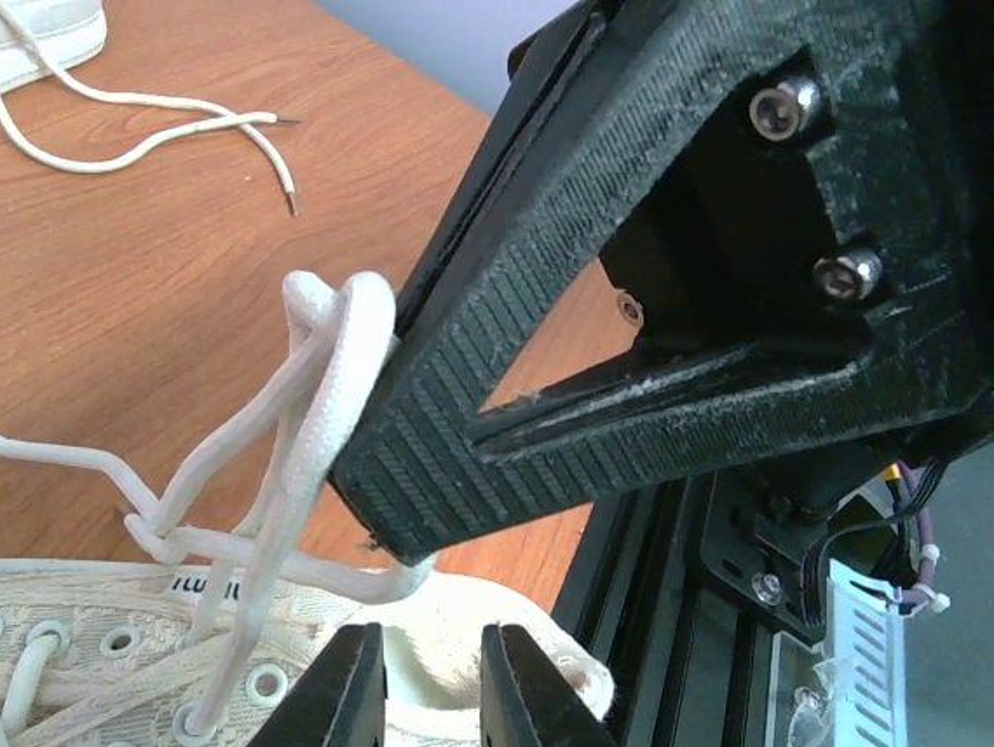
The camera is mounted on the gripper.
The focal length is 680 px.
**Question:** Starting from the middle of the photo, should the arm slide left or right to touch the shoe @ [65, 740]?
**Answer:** left

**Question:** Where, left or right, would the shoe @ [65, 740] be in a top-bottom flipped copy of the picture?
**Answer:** left

